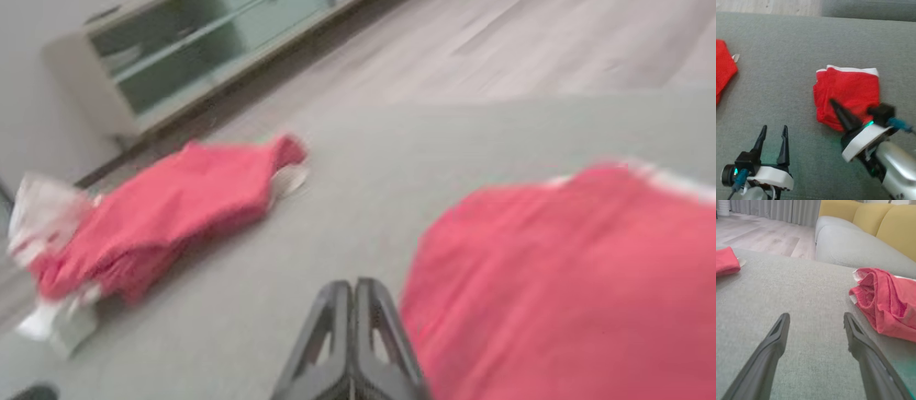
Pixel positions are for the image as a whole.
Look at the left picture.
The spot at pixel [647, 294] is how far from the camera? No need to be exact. 132 mm.
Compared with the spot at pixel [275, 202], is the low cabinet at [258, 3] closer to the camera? No.
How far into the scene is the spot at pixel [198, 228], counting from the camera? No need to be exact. 361 mm.
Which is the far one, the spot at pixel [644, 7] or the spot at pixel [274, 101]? The spot at pixel [274, 101].
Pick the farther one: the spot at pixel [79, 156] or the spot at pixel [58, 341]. The spot at pixel [79, 156].
